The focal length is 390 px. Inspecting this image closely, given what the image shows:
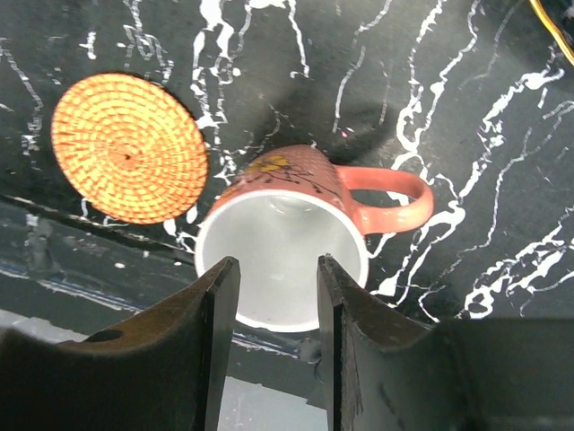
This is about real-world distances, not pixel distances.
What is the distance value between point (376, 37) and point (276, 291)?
0.155 metres

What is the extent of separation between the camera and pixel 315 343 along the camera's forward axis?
1.153ft

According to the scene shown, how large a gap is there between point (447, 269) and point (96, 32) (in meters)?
0.290

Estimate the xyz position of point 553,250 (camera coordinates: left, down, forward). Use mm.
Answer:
(-197, 26, 280)

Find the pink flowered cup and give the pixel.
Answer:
(278, 224)

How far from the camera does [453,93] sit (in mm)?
234

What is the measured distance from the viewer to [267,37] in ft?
0.752

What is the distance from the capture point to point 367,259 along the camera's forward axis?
178 millimetres

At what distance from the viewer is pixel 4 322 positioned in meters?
0.374

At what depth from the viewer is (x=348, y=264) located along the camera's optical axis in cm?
19.0

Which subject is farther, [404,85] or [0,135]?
[0,135]

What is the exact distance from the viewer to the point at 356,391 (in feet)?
0.213

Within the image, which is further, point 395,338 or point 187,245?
point 187,245

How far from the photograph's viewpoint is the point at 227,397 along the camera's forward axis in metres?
0.399

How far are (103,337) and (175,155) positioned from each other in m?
0.208

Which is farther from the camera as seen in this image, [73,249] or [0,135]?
[73,249]

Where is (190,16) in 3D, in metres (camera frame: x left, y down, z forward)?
(0.056, -0.116, 0.228)

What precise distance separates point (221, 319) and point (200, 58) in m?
0.180
